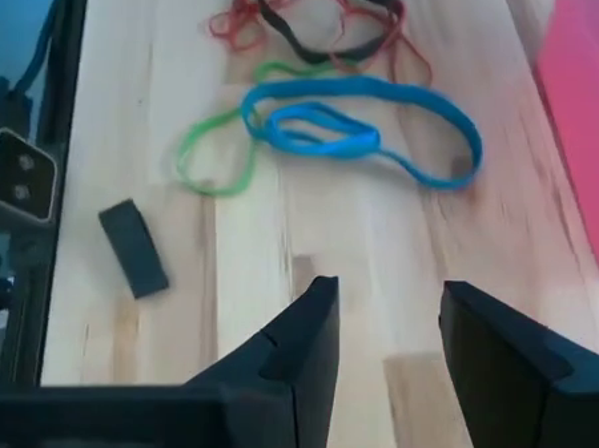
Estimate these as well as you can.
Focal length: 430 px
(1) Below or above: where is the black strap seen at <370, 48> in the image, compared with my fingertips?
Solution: The black strap seen at <370, 48> appears above the fingertips in the image.
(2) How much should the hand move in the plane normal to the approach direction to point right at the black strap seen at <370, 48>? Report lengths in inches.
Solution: It's 0.1 inches right and 2.4 inches up in the gripper's frame.
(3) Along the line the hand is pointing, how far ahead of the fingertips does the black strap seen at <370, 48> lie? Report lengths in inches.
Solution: 9.0 inches more.
